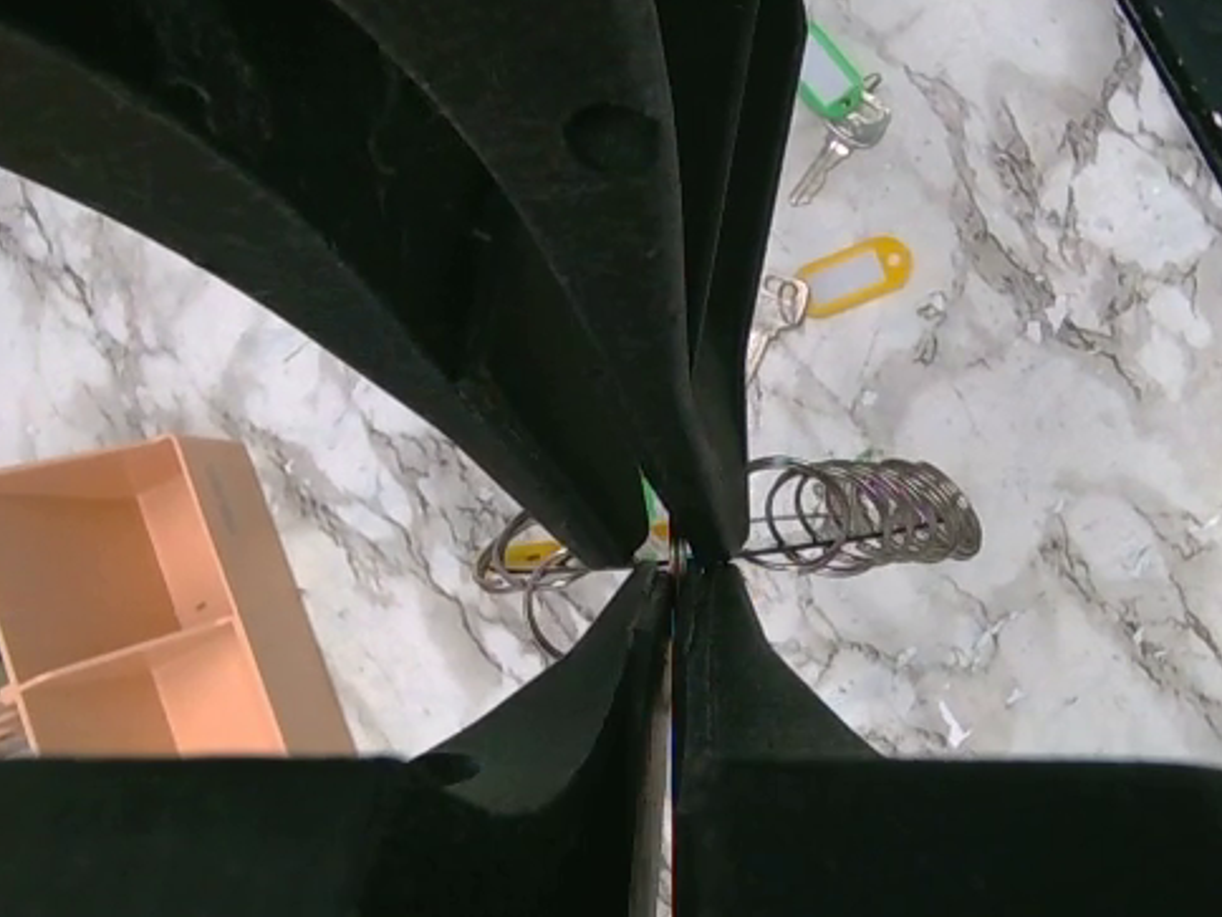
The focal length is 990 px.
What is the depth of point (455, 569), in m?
0.424
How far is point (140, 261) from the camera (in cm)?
46.9
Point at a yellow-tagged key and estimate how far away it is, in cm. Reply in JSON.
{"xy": [864, 271], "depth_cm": 39.4}
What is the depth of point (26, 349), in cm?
48.1
